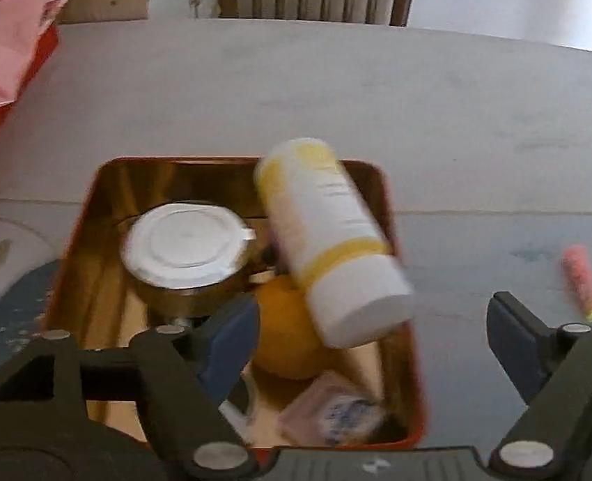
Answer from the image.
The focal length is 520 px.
> What distance is point column 97, row 43 from the camera at?
Estimated at 55cm.
> I'm trying to tell which is farther from the camera, point column 554, row 188 or point column 338, row 46.
Point column 338, row 46, I'd say.
> Which object, point column 29, row 29 or point column 103, row 479, has more distance to the camera?
Point column 29, row 29 is more distant.
> Length of the straight line joining point column 269, row 5 and point column 103, row 479?
They're about 120cm apart.
